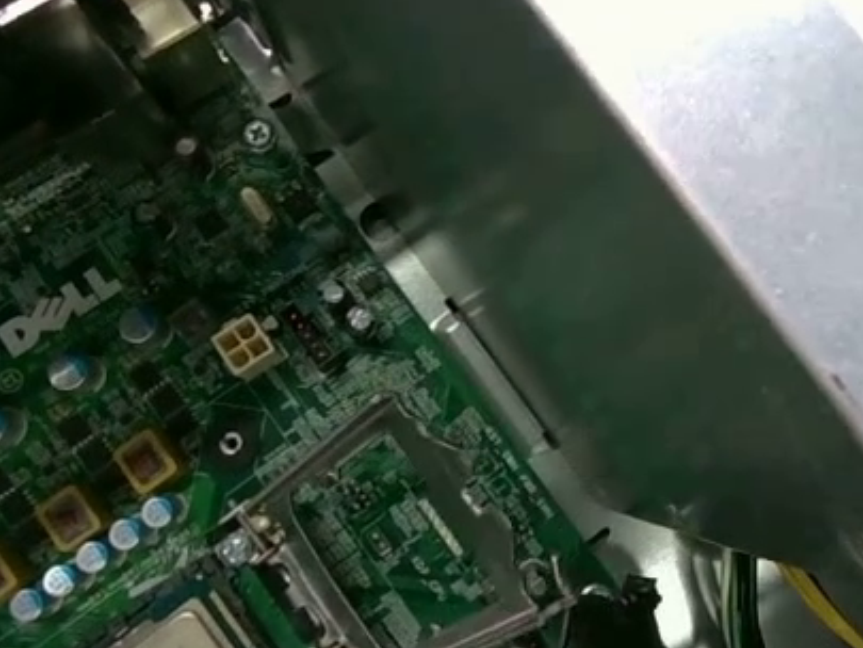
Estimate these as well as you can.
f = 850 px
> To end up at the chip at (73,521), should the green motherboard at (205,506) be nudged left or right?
left
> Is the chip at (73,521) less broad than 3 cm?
yep
